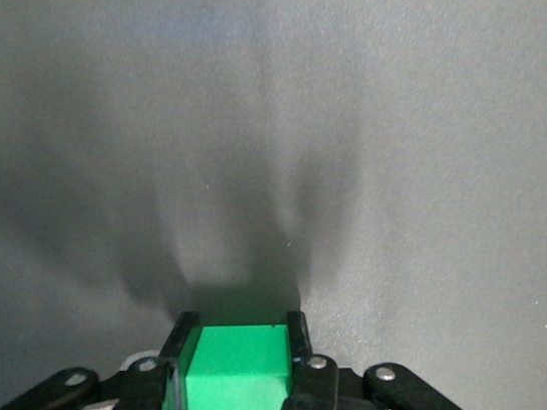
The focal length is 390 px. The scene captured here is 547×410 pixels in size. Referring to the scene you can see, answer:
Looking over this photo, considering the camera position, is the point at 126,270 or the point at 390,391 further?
the point at 126,270

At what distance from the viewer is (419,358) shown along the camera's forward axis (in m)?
0.170

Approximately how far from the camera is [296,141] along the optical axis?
0.144m

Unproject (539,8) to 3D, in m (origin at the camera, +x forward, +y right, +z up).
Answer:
(0.134, 0.091, 0.067)

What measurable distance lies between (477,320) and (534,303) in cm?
2.4

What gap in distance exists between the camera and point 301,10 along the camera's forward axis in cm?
13.2

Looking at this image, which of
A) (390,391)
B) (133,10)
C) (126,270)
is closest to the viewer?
(390,391)

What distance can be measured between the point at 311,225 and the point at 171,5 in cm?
9.3

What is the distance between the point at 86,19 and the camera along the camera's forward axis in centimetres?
13.1

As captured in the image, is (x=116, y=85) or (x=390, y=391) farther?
(x=116, y=85)

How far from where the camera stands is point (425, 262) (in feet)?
0.518

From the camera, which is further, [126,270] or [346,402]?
[126,270]

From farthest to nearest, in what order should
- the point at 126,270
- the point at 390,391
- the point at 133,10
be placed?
1. the point at 126,270
2. the point at 133,10
3. the point at 390,391

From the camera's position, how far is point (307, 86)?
5.47 inches

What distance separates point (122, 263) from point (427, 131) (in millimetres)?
128

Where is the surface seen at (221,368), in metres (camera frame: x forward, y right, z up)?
(0.127, -0.017, -0.053)

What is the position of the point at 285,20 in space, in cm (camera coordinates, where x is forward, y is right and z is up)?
(13.3, 0.4, 6.3)

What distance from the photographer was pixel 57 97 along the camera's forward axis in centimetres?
13.8

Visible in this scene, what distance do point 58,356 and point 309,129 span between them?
142 millimetres

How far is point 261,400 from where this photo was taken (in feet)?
0.407

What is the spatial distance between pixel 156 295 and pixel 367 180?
96mm

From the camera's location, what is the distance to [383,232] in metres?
0.154

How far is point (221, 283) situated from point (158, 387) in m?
0.058
